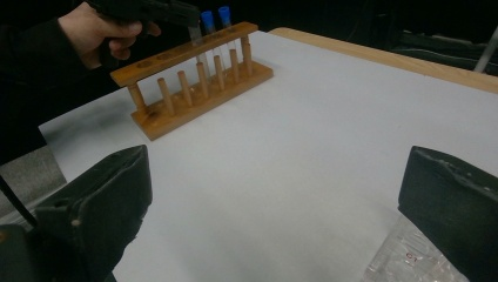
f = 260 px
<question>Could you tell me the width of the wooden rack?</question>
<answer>102 millimetres</answer>
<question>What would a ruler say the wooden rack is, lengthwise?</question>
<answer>206 millimetres</answer>
